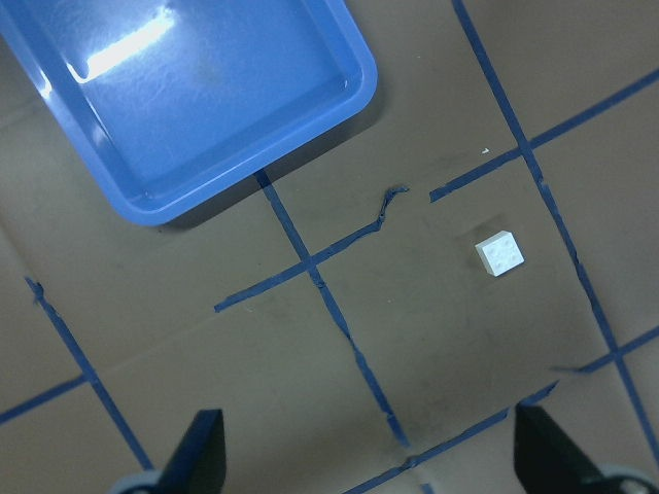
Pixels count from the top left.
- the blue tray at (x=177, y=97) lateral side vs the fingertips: left
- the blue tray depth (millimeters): 440
